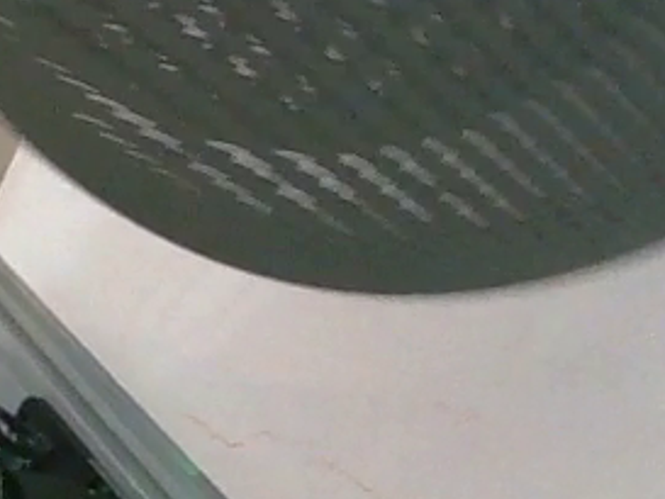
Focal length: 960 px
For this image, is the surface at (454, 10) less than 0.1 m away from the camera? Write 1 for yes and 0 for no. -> 0
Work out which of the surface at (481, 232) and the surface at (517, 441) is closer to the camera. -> The surface at (481, 232)
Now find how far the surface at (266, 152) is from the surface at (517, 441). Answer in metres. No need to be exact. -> 0.29 m
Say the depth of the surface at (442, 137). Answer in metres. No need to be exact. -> 0.14 m
